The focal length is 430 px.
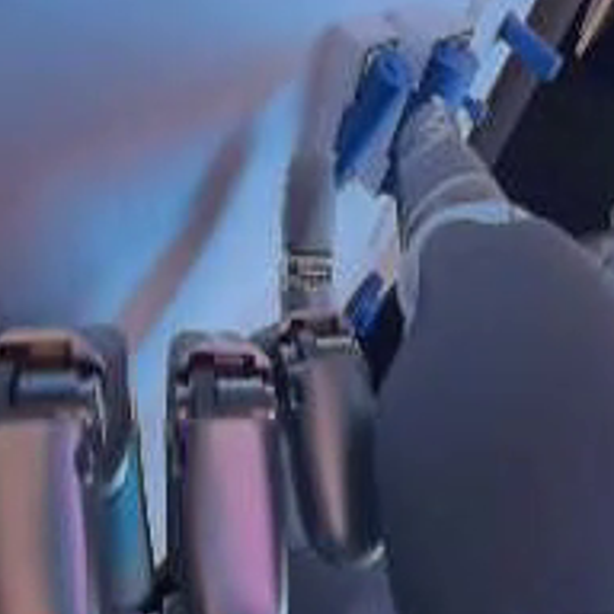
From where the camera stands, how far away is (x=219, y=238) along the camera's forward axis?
145 mm

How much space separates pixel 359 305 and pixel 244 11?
29.4 cm

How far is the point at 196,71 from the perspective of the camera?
0.094 meters

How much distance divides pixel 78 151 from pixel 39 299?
0.102 ft

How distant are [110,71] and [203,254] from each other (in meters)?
0.069

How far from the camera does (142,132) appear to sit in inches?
3.66

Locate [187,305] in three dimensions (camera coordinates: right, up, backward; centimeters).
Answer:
(-4.3, 0.0, -15.3)

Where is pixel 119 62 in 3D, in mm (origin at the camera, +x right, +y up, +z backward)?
(-38, 38, -77)

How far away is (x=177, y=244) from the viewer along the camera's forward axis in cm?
12.8

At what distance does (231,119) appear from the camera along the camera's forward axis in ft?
0.377

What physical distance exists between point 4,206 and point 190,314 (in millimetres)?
89

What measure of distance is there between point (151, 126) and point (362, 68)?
0.069m

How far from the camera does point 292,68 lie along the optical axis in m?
0.121

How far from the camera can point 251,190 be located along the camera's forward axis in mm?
143

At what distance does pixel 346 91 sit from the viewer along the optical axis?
5.26 inches

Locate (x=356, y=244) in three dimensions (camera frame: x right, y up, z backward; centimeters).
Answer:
(3.3, 3.4, -28.5)

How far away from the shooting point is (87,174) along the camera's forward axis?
87 mm
